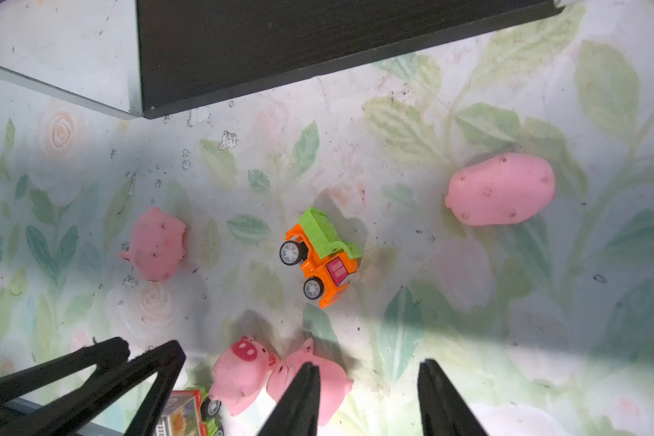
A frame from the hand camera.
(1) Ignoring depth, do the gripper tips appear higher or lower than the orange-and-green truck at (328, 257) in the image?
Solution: The gripper tips are lower in the image.
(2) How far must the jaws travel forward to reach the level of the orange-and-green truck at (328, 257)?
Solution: 6.2cm from the fingertips.
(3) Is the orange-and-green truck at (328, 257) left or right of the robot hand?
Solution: For the orange-and-green truck at (328, 257), it's left.
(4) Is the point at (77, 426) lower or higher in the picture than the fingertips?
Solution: The point at (77, 426) is lower in the picture.
